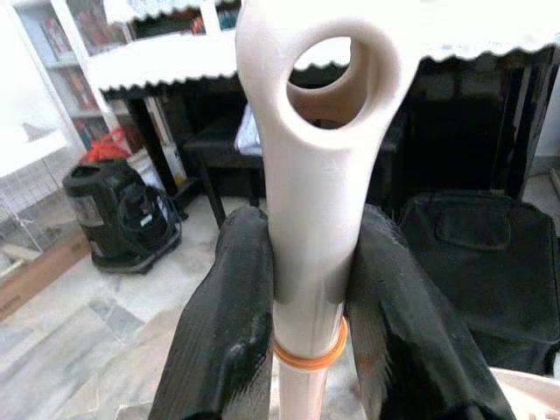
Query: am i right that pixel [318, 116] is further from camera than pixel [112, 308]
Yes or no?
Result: no
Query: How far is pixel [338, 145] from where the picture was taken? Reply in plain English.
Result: Measured from the camera, pixel [338, 145] is 6 cm away.
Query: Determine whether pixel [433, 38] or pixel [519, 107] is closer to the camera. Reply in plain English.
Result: Of pixel [433, 38] and pixel [519, 107], the one in front from the camera's view is pixel [433, 38].
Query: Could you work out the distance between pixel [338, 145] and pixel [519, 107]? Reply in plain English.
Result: Pixel [338, 145] and pixel [519, 107] sit about 116 cm from each other.
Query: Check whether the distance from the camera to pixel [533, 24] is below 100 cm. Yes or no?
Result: yes
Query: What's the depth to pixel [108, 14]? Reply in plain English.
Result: As far as I can tell, pixel [108, 14] is 130 cm from the camera.
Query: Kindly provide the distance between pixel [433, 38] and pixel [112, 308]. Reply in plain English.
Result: The vector from pixel [433, 38] to pixel [112, 308] has a length of 121 cm.
